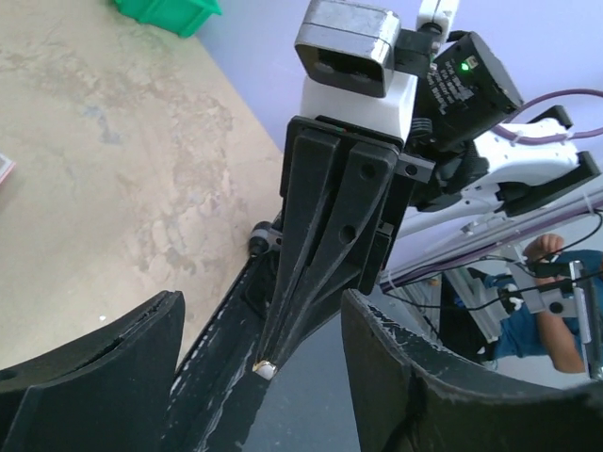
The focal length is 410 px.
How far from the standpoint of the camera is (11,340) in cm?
31.9

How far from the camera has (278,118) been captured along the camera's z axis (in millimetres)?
821

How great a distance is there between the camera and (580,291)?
24.41 inches

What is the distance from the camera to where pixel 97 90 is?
504 millimetres

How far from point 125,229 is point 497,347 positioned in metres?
1.46

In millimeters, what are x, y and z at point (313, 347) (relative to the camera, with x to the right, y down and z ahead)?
(17, 191, 633)

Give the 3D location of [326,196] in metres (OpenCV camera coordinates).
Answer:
(0.013, -0.015, 0.211)

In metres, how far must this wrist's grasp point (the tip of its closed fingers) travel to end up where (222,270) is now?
0.42

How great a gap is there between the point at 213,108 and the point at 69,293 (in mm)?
426

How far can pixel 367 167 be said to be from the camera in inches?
7.81

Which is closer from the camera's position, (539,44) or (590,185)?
(539,44)

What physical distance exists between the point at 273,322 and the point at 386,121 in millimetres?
116

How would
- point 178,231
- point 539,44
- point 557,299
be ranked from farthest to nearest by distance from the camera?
1. point 557,299
2. point 539,44
3. point 178,231

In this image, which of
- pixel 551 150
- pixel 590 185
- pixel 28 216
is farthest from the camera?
pixel 590 185

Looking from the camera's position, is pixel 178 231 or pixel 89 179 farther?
pixel 178 231

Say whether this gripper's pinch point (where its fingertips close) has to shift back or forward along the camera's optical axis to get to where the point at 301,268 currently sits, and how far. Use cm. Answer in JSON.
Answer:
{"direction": "forward", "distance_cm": 6.2}

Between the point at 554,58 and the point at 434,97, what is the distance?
54.8cm

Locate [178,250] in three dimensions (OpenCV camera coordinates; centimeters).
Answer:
(-15.6, 3.1, 50.5)

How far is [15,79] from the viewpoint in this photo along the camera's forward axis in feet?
1.38

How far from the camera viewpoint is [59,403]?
0.06 m

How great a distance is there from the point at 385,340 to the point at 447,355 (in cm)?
1.4

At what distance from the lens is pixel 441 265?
87.0 centimetres

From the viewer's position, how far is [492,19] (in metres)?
0.65

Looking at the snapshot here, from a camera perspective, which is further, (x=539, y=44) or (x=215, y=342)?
(x=539, y=44)

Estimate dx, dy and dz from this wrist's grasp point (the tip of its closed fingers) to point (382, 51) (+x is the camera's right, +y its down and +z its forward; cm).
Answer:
(4.8, -9.9, 2.2)

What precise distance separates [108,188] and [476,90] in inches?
15.43

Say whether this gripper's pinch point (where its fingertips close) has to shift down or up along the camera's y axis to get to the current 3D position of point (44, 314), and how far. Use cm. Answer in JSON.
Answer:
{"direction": "down", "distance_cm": 5.2}
